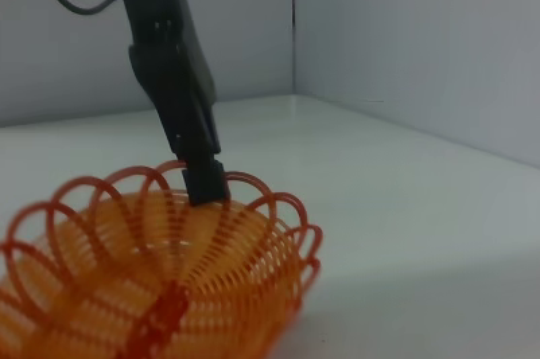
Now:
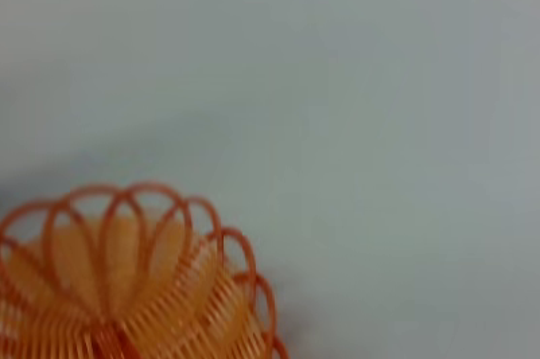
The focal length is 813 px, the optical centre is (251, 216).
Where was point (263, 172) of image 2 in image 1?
[365, 294]
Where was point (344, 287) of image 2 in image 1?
out of view
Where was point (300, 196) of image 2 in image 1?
[408, 313]
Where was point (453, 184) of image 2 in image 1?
out of view
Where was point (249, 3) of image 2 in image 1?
[325, 185]
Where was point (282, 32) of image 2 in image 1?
[360, 205]
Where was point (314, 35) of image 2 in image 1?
[392, 208]
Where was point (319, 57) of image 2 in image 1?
[401, 222]
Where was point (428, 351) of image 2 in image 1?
out of view
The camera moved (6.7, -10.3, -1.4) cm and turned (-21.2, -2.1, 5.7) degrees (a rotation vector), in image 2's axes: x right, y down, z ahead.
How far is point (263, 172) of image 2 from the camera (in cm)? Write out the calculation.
In image 1: (365, 294)
Lens distortion: small
With the camera's turn undone = (365, 294) rotated by (21.2, 2.1, -5.7) degrees = (393, -27)
Disparity in y = -27 - 172 = -199 px
Pixels from centre = -27 - 216 = -243 px
Depth = (focal length * move down - pixels from centre * move ahead) / disparity = (813 * (-10.3) - (-243) * (-1.4)) / (-199) = (-8373.9 - 340.2) / (-199) = -8714.1 / (-199) = 43.8 cm
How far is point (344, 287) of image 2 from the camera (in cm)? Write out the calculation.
In image 1: out of view, so can't triangulate
Depth by eye ~ 36.5 cm
